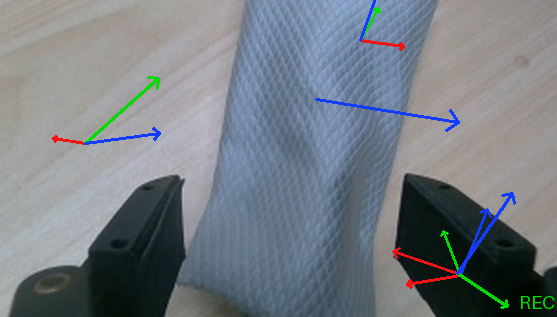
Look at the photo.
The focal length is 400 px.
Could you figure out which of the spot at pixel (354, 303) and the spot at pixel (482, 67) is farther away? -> the spot at pixel (482, 67)
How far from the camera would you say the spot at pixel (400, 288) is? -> 14 centimetres
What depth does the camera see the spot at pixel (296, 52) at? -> 14 centimetres
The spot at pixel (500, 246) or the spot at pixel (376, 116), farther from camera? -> the spot at pixel (376, 116)
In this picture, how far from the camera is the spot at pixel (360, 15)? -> 15 centimetres
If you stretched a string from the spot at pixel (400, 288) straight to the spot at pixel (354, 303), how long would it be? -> 3 centimetres
